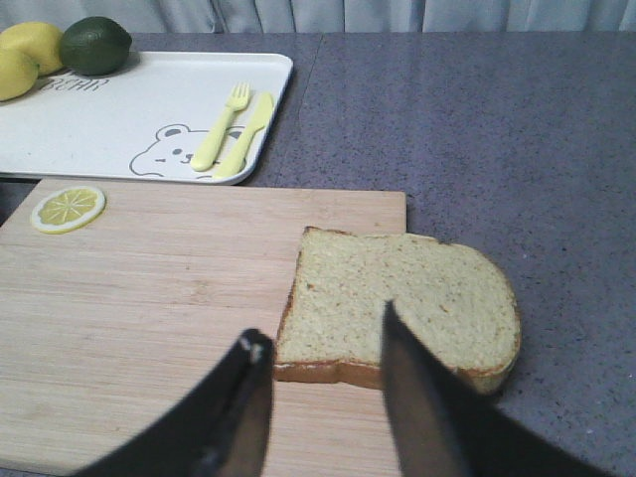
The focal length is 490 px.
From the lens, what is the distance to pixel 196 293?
344 mm

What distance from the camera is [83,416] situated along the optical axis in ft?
0.928

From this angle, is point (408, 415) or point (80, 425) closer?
point (408, 415)

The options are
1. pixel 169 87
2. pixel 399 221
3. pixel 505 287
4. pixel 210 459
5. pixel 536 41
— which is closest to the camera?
pixel 210 459

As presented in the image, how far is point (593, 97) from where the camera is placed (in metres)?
0.532

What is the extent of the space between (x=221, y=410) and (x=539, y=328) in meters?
0.299

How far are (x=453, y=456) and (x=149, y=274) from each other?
326 millimetres

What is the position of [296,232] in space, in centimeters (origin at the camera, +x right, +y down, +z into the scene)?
(-1.4, 0.4, 38.5)

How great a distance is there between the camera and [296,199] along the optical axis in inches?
16.19

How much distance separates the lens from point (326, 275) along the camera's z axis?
330 millimetres

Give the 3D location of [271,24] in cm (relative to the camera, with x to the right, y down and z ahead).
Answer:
(-6.2, -29.3, 71.0)

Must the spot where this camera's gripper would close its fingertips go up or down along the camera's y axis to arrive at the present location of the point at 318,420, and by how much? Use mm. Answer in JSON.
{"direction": "down", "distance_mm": 76}

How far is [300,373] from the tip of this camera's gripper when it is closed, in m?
0.175

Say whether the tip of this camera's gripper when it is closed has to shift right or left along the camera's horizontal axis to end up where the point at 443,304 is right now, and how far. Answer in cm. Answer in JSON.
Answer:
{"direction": "right", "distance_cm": 7.7}

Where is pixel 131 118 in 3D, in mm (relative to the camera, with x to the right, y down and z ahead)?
(-203, -120, 545)

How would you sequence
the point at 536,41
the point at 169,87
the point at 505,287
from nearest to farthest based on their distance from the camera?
the point at 505,287
the point at 169,87
the point at 536,41

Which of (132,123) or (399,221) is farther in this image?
(132,123)

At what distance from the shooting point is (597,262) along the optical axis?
1.190ft

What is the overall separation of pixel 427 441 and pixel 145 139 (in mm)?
492

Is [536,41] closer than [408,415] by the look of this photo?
No

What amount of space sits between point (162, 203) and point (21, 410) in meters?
0.186

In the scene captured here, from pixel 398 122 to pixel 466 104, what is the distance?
8.3cm

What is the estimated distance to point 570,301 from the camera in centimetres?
33.9

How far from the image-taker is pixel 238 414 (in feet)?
0.277

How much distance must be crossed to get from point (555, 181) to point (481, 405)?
0.406m

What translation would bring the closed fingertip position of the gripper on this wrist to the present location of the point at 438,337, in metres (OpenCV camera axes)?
(0.070, 0.033, 0.172)

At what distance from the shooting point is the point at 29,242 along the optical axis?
0.391 metres
